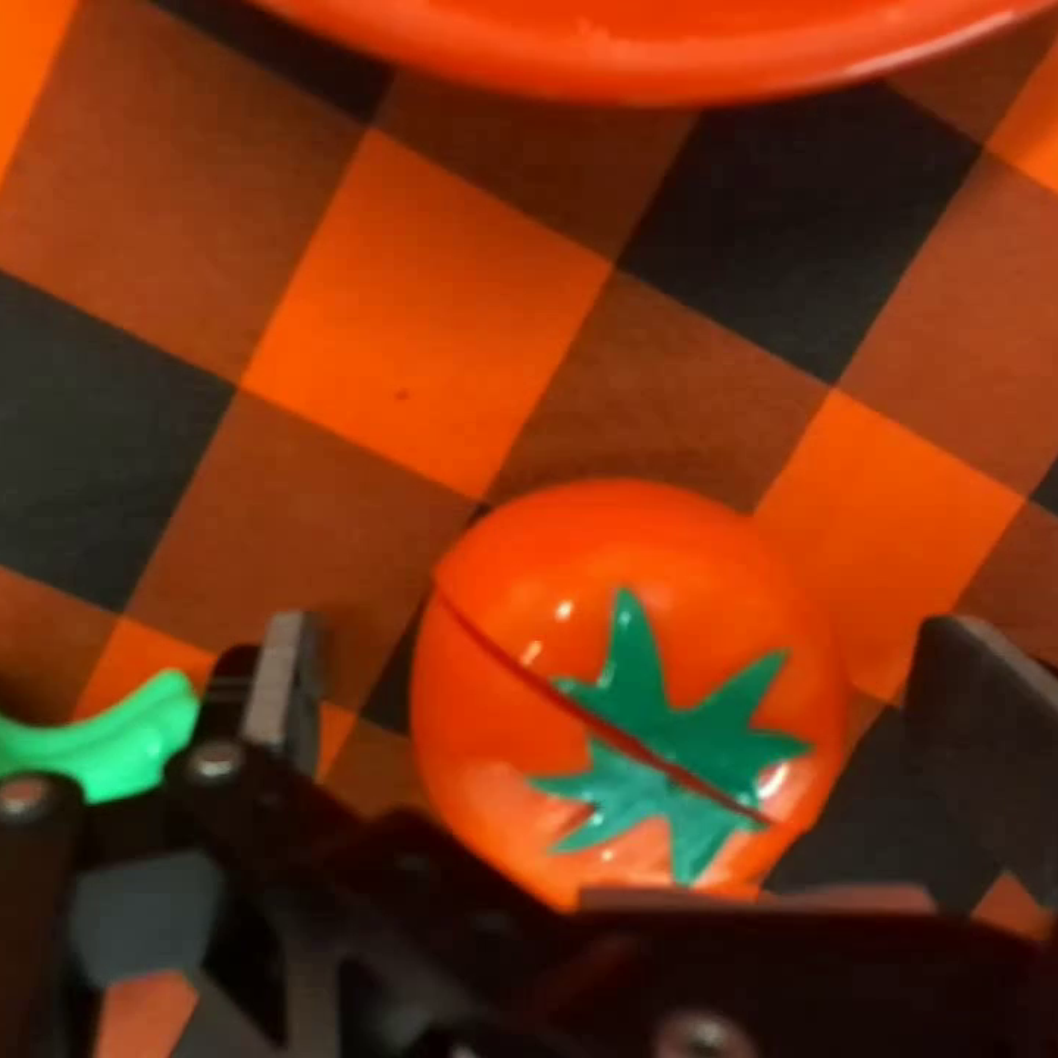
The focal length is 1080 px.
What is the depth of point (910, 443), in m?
0.177
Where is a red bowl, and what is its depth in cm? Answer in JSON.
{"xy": [637, 53], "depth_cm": 10.1}
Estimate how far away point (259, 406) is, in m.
0.164
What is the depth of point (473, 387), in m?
0.167
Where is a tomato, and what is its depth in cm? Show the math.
Position in the image: (631, 688)
Opposite edges: (412, 702), (844, 680)
Size in the image = √((844 - 412)² + (702 - 680)²) = 433 px
True size ≈ 6.2 cm
Distance from the camera = focal length × true size / size in the image = 1080 × 6.2 / 433 = 15.5 cm
